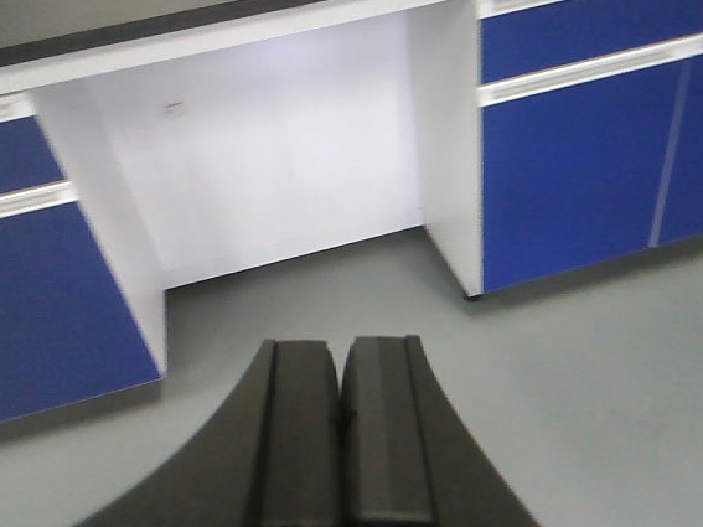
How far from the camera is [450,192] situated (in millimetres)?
1238

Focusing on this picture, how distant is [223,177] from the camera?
52.06 inches

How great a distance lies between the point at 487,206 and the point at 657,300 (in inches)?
17.17

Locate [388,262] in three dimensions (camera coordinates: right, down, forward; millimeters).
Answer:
(90, -3, 1461)

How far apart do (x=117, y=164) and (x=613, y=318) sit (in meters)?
1.044

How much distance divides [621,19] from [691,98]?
0.771ft

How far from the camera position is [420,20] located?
111.7 centimetres

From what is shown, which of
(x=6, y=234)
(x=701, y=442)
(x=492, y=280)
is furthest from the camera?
(x=492, y=280)

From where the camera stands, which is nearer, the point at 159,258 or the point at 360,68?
the point at 360,68

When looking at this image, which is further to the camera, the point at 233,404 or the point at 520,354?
the point at 520,354

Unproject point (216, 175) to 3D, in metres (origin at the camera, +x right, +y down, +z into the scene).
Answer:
(-0.295, -0.192, 1.314)

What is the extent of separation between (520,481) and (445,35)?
74.7 centimetres

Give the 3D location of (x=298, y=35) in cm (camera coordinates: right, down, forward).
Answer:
(-10.5, -45.1, 117.5)

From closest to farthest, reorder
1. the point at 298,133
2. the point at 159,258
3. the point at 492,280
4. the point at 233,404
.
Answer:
1. the point at 233,404
2. the point at 492,280
3. the point at 298,133
4. the point at 159,258

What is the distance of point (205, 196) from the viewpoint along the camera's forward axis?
1.338 m

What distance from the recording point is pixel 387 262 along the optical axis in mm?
1461

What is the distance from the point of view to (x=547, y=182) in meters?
1.108

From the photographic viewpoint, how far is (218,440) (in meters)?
0.085

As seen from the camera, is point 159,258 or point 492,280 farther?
point 159,258

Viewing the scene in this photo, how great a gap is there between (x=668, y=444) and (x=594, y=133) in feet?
1.740

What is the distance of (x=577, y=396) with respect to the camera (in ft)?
3.624

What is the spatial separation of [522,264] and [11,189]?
0.907 metres

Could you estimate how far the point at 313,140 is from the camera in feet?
4.340
